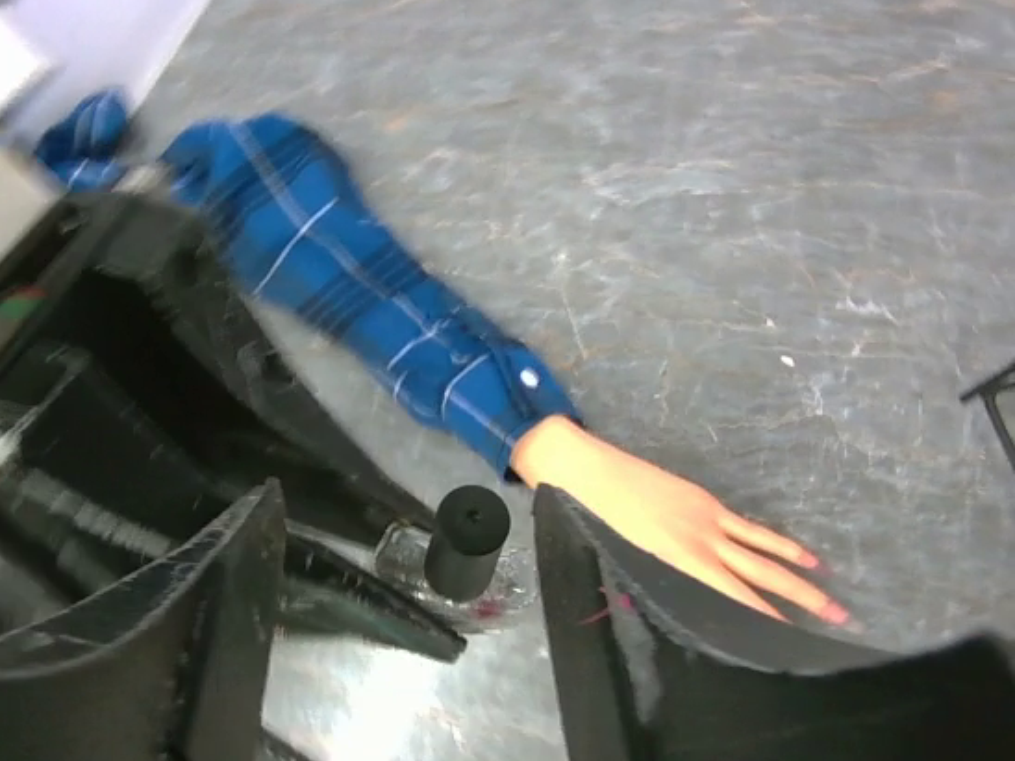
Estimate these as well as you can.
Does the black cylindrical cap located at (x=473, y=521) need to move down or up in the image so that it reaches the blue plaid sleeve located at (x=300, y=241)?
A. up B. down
A.
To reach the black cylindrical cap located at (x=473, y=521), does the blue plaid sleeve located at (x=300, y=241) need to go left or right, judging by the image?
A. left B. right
B.
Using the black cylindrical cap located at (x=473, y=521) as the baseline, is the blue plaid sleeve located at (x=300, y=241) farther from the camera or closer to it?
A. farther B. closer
A.
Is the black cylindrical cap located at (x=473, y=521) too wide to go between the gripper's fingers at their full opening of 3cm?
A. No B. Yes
A.
